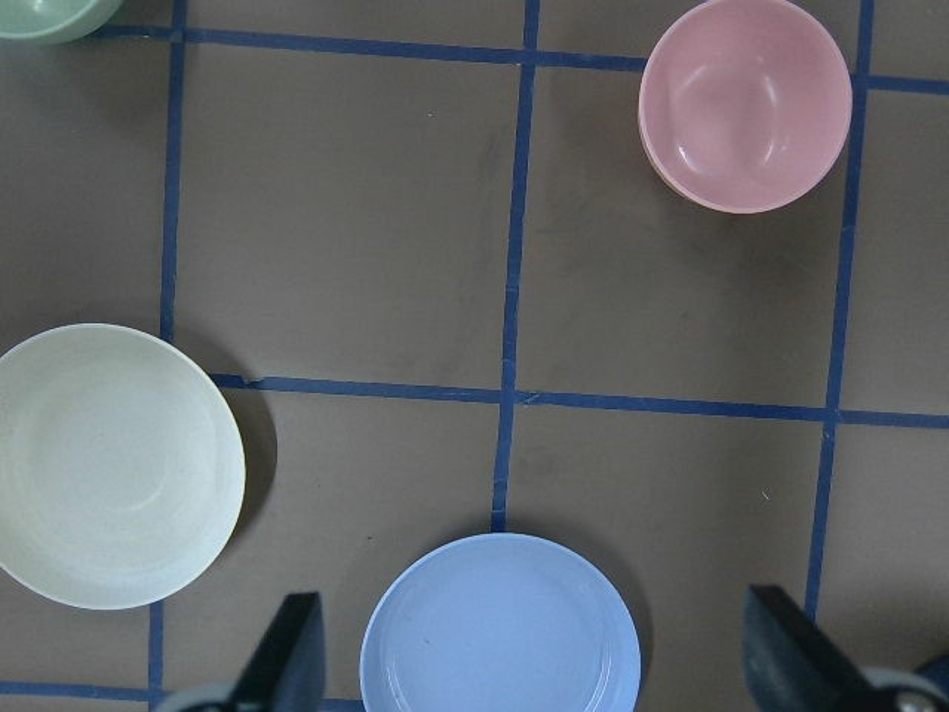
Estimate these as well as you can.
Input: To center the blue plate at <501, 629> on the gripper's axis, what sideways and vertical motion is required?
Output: right: 0.5cm, down: 18.2cm
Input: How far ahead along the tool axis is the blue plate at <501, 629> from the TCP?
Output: 33.2cm
